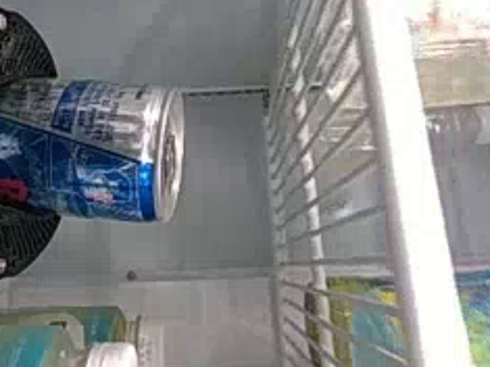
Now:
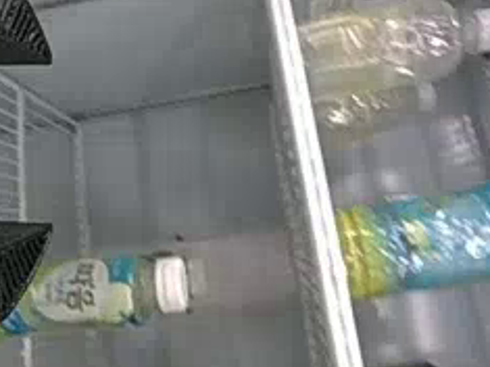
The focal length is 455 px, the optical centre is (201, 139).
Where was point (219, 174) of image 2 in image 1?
[190, 196]
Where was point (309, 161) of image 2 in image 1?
[420, 220]
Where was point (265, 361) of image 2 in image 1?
out of view
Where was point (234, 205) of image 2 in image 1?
[205, 239]
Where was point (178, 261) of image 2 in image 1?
[125, 358]
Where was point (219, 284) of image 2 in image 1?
[176, 343]
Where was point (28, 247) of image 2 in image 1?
on the gripper
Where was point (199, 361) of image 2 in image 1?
out of view
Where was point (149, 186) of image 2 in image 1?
hidden
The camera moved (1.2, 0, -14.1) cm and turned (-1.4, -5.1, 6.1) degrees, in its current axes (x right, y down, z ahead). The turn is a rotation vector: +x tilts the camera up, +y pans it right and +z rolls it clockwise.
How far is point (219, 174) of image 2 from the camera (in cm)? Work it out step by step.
Same point in image 1: (190, 196)
Lens distortion: small
Without the rotation = (190, 196) rotated by (1.4, 5.1, -6.1) degrees = (236, 184)
Shift in x = 236 - 219 = 17 px
Pixels from centre = 236 - 201 = 35 px
Depth = (focal length * move right - pixels from centre * move ahead) / shift = (455 * 1.2 - 35 * (-14.1)) / 17 = (546 - (-493.5)) / 17 = 1039.5 / 17 = 61.1 cm
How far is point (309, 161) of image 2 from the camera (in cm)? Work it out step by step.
Same point in image 1: (420, 220)
Lens distortion: small
Without the rotation = (420, 220) rotated by (1.4, 5.1, -6.1) degrees = (479, 185)
Shift in x = 479 - 309 = 170 px
Pixels from centre = 479 - 201 = 278 px
Depth = (focal length * move right - pixels from centre * move ahead) / shift = (455 * 1.2 - 278 * (-14.1)) / 170 = (546 - (-3919.8)) / 170 = 4465.8 / 170 = 26.3 cm
